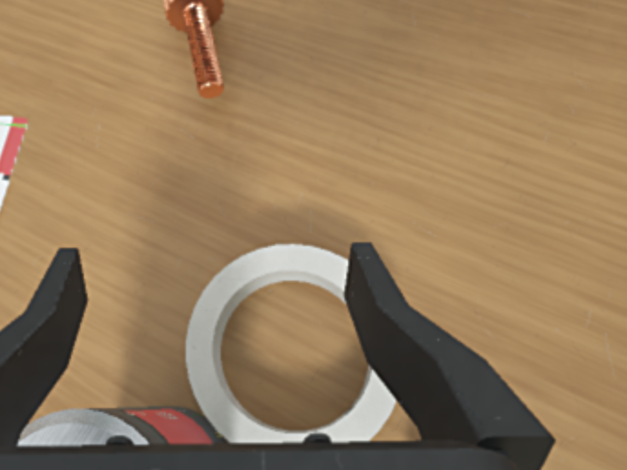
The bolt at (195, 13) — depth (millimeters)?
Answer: 308
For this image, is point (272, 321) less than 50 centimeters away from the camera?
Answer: Yes
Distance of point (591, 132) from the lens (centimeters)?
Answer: 31.1
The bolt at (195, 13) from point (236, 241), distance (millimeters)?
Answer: 147
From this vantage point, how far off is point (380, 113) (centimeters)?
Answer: 31.5
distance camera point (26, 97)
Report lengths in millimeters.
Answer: 322
